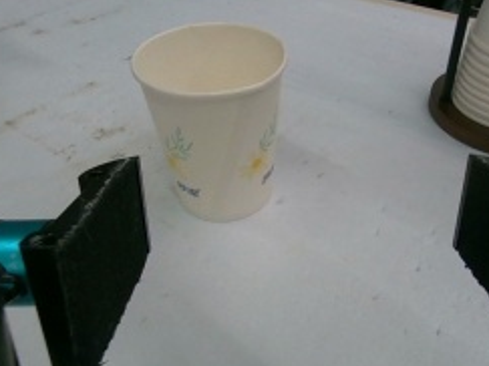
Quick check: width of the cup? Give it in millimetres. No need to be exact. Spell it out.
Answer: Fifty-seven millimetres
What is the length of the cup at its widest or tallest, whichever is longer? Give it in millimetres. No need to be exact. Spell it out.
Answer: Ninety-six millimetres
